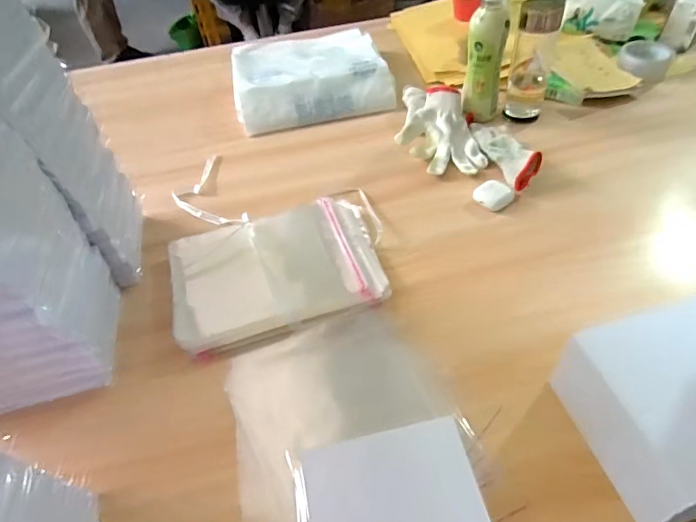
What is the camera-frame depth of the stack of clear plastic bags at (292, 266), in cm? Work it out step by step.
Edges: (172, 308), (375, 250)
True size across the view ≈ 27.8 cm
Apparent size = sqrt((375 - 172)^2 + (308 - 250)^2) = 211 px
Focal length ≈ 460 px
Distance = focal length * true size / apparent size = 460 * 27.8 / 211 = 60.6 cm
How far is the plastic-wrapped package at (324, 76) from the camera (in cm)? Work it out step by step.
Edges: (233, 94), (388, 65)
True size across the view ≈ 33.3 cm
Apparent size = sqrt((388 - 233)^2 + (94 - 65)^2) = 158 px
Distance = focal length * true size / apparent size = 460 * 33.3 / 158 = 96.9 cm
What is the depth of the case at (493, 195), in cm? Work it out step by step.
Edges: (479, 185), (509, 204)
True size across the view ≈ 5.3 cm
Apparent size = sqrt((509 - 479)^2 + (204 - 185)^2) = 36 px
Distance = focal length * true size / apparent size = 460 * 5.3 / 36 = 67.7 cm
